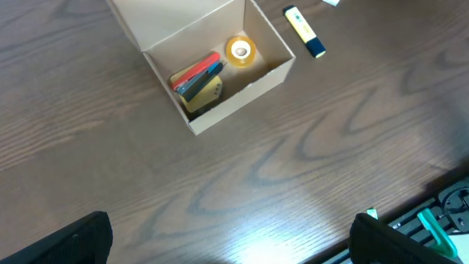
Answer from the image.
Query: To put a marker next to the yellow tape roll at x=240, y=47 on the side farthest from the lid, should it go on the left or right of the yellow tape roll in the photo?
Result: right
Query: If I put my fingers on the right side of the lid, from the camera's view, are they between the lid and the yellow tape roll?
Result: yes
